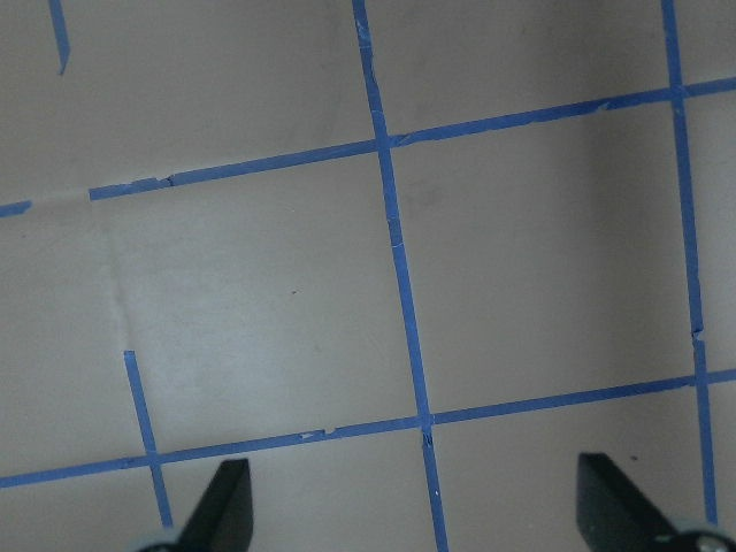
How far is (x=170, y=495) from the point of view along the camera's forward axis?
0.48 metres

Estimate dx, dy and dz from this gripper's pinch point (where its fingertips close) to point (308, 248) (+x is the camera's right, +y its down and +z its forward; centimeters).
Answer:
(-6.4, -8.0, 29.0)

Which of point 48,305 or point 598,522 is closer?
point 598,522

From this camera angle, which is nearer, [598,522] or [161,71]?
[598,522]

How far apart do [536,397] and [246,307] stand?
10.28 inches

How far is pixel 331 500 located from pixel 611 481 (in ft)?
1.30

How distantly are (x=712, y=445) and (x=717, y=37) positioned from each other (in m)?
0.34

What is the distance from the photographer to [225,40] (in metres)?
0.43

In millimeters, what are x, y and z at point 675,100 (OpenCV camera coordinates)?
(243, -140, 424)

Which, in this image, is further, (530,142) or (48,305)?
(48,305)

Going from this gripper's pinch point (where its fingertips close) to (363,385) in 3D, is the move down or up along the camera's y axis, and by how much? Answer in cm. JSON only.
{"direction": "down", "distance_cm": 3.8}

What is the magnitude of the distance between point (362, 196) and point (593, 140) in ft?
0.63

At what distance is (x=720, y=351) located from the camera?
45.0 centimetres

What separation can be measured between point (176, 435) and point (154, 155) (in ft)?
0.80

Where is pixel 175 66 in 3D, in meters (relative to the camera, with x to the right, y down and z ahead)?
(-0.158, -0.170, 0.434)

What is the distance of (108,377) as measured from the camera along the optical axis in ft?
1.55

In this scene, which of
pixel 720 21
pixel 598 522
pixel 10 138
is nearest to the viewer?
pixel 598 522

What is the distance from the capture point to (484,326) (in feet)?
1.49

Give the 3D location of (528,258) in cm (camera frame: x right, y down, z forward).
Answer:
(13.1, -1.5, 44.5)

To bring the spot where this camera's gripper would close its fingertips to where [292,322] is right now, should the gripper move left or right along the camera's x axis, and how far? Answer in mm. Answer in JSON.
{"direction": "left", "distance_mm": 79}

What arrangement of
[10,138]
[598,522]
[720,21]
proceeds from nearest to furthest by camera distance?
[598,522] < [720,21] < [10,138]

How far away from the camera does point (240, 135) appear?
43.9 centimetres

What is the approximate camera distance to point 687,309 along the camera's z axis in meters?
0.45

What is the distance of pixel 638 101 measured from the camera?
425mm

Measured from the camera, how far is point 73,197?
45.1 cm

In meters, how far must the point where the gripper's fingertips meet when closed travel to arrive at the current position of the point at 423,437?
0.32

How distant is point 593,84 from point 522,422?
0.939 ft
